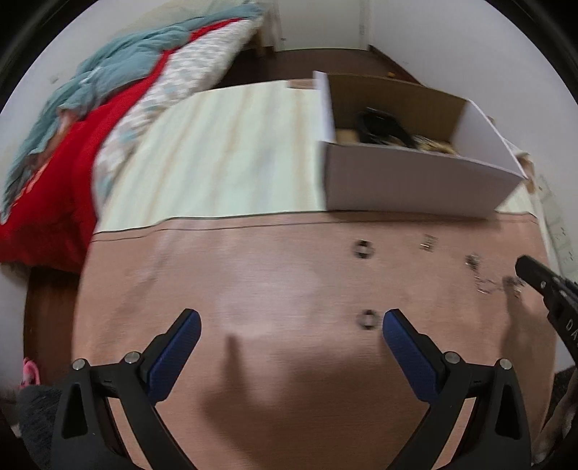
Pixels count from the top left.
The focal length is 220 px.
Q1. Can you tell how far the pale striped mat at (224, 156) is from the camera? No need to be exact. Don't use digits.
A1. Twenty-two centimetres.

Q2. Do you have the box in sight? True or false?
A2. True.

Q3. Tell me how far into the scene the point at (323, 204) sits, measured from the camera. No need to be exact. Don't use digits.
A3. Eighteen centimetres.

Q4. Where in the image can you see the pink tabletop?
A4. (275, 275)

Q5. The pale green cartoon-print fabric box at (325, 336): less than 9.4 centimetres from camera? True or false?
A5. Not found.

